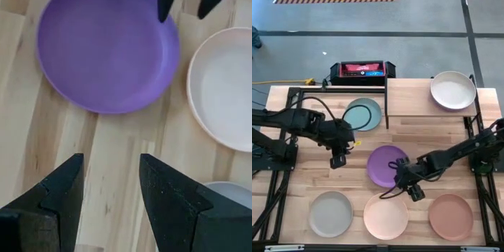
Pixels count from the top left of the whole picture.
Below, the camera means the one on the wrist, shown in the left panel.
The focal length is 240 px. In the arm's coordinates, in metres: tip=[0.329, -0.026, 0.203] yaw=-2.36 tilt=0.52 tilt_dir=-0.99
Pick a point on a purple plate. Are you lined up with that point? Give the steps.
Purple plate: pixel (106, 49)
Going straight down, the gripper lands at: (84, 162)
Error right in the picture ≈ 0.031 m
Error up in the picture ≈ 0.161 m
Picture right, in the arm's axes = (cos(yaw), sin(yaw)) = (cos(-2.36), sin(-2.36)) = (-0.710, -0.704)
Picture up, in the arm's axes = (-sin(yaw), cos(yaw)) = (0.704, -0.710)
Move = error right · picture right + error up · picture up = 0.031 · (-0.710, -0.704) + 0.161 · (0.704, -0.710) = (0.091, -0.136) m
Goal = tip + move = (0.329, -0.026) + (0.091, -0.136) = (0.420, -0.162) m
Distance to move = √(0.091² + (-0.136)²) = 0.164 m
Lined up (within 0.02 m)? 0.164 ≥ 0.02, so no
